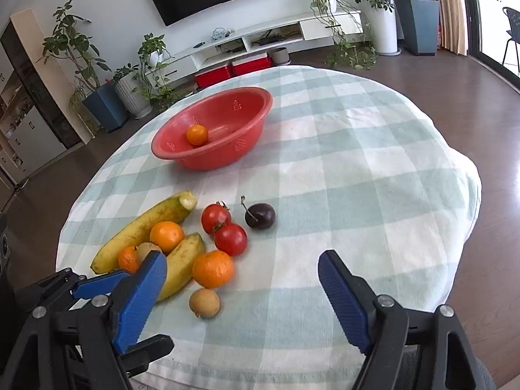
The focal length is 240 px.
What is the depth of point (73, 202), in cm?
162.7
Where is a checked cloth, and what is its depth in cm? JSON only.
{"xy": [357, 172], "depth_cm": 23.5}
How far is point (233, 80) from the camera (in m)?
0.586
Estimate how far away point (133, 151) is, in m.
0.489
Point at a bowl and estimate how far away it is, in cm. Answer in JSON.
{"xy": [233, 115], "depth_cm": 40.0}
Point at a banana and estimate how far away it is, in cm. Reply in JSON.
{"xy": [173, 209], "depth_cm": 25.9}
